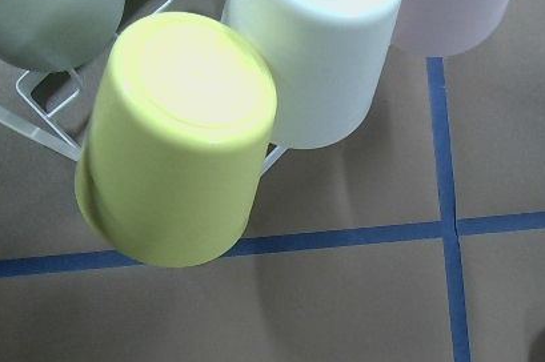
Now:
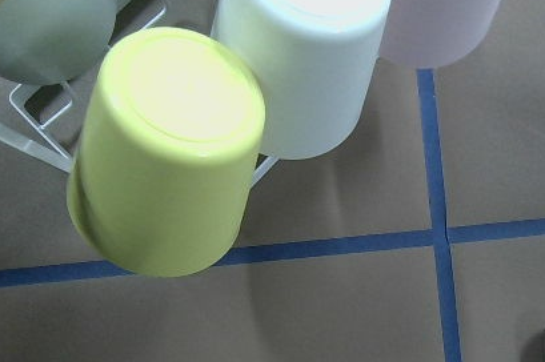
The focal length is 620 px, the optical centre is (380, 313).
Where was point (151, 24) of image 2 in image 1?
[160, 10]
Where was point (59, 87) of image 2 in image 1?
[66, 75]
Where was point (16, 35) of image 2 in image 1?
[24, 20]
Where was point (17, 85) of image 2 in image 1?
[25, 72]
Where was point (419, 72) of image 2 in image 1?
[429, 61]
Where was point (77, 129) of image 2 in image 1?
[85, 117]
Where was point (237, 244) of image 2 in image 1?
[246, 234]
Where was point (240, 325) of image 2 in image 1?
[247, 316]
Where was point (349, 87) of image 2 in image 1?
[361, 74]
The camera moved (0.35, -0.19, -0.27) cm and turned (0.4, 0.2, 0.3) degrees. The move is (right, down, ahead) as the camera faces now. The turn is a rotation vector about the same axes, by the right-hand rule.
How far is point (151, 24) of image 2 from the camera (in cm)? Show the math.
Same point in image 1: (160, 10)
Lens distortion: small
Corrected for the turn = (160, 10) rotated by (-0.4, -0.2, -0.3) degrees = (157, 16)
Disparity in y = 16 − 24 = -8 px, too small to triangulate
Depth ≈ 35.9 cm
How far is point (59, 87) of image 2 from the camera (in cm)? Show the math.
Same point in image 1: (66, 75)
Lens distortion: small
Corrected for the turn = (66, 75) rotated by (-0.4, -0.2, -0.3) degrees = (63, 81)
Disparity in y = 81 − 87 = -6 px, too small to triangulate
Depth ≈ 35.6 cm
